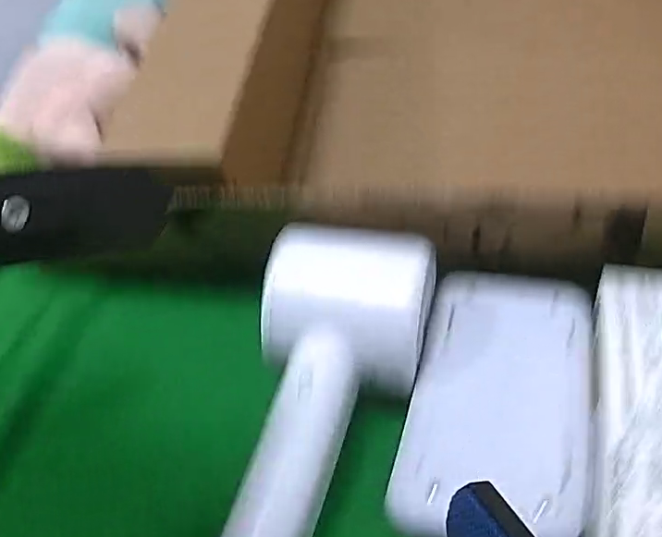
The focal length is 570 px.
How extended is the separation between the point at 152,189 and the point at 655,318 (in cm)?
17.9

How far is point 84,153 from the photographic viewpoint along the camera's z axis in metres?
0.242

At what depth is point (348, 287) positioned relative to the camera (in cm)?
20.1

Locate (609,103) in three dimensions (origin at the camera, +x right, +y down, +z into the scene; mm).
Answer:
(170, -100, 302)

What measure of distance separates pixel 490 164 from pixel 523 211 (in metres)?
0.089

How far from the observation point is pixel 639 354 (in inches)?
7.04

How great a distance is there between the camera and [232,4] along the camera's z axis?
0.279 m

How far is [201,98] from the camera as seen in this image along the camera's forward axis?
0.245m

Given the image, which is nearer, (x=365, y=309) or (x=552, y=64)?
(x=365, y=309)

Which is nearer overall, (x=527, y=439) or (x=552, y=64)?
(x=527, y=439)

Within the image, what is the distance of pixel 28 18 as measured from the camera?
1.472m

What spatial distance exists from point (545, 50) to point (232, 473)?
1.022ft

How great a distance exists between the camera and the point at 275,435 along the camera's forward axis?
17.9 cm

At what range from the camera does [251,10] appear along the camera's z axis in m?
0.276

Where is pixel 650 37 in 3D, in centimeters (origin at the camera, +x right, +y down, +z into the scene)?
(22.7, -16.0, 32.5)

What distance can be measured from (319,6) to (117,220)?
320mm

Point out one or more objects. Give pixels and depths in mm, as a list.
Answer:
- plush toy (75, 71): 270 mm

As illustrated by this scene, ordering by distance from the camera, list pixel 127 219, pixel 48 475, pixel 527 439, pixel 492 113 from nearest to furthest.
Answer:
pixel 127 219, pixel 527 439, pixel 48 475, pixel 492 113
